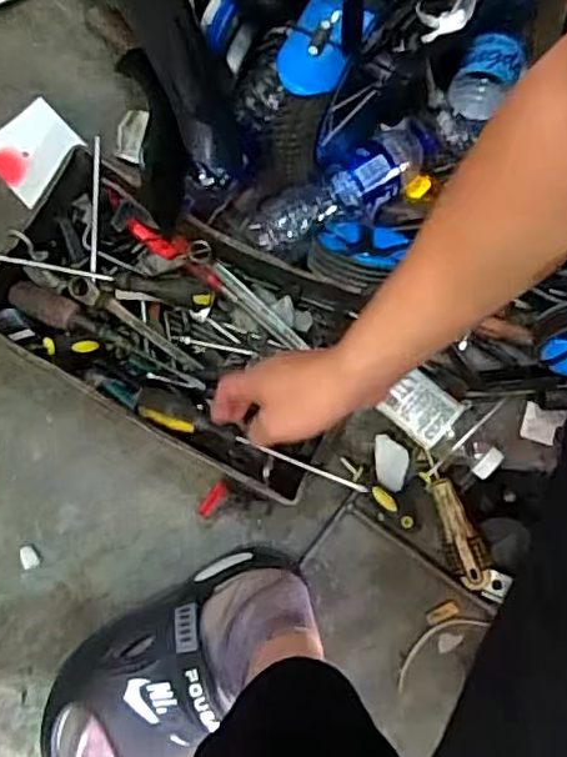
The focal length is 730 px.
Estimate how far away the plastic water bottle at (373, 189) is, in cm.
72.7
